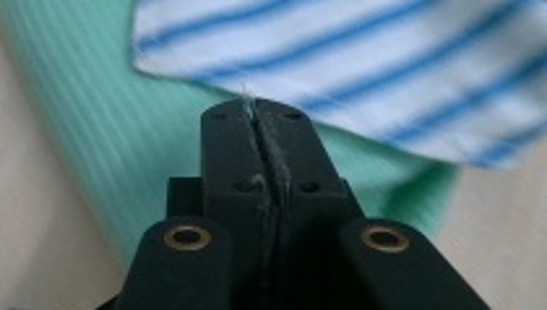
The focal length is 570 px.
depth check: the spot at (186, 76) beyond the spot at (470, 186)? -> no
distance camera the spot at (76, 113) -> approx. 5.3 in
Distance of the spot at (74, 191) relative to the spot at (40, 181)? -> approx. 0.3 in
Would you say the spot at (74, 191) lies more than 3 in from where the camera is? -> yes
